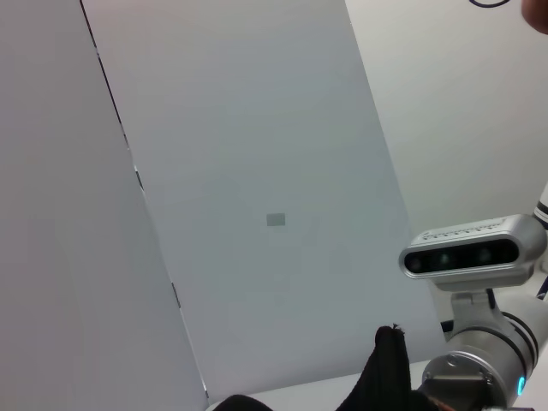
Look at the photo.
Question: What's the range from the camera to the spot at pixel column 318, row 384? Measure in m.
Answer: About 0.816 metres

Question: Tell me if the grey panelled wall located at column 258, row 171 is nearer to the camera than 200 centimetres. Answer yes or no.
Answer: Yes

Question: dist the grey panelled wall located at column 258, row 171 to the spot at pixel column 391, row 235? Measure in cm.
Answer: About 23.6 centimetres

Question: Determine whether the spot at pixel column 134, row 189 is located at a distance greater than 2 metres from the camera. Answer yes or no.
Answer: No

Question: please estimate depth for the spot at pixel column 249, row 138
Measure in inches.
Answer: About 33.0 inches

